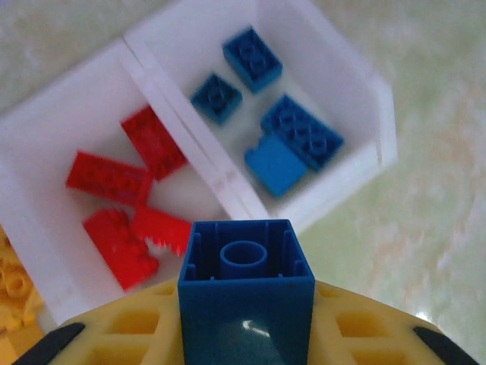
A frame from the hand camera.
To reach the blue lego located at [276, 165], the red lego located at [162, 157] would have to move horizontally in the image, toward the right.
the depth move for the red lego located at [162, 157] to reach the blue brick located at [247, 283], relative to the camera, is closer
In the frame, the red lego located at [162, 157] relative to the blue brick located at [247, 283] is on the left.
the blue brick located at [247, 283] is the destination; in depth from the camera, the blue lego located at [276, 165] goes closer
